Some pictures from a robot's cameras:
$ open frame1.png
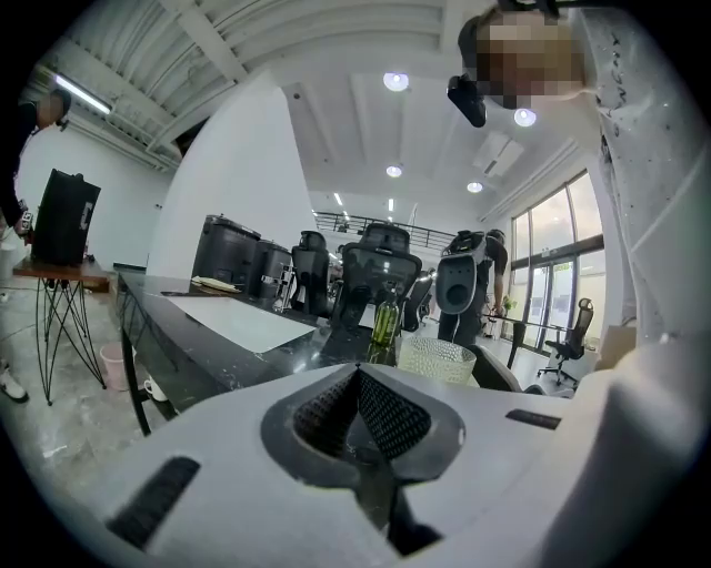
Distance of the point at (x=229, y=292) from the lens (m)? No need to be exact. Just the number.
0.6
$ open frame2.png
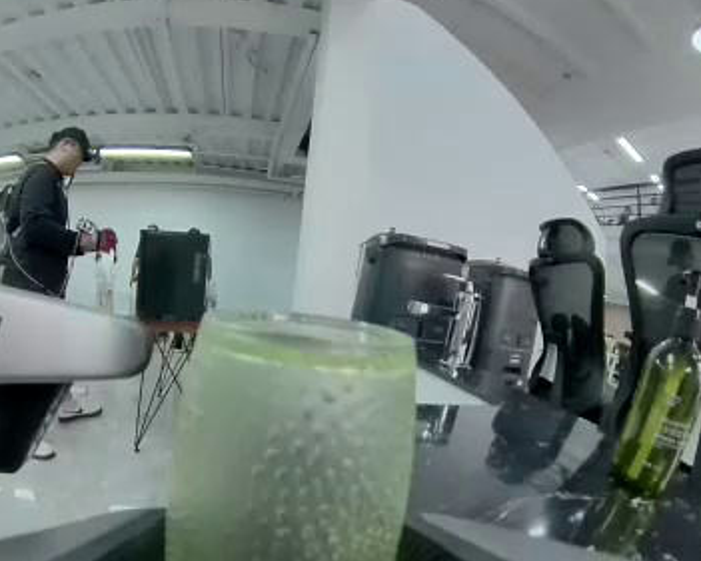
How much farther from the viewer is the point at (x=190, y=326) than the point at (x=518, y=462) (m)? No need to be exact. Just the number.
1.2
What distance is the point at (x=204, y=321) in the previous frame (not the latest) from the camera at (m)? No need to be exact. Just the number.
0.3
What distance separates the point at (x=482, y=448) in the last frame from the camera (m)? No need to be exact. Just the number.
0.2
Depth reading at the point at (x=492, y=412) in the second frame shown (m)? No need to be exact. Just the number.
0.4
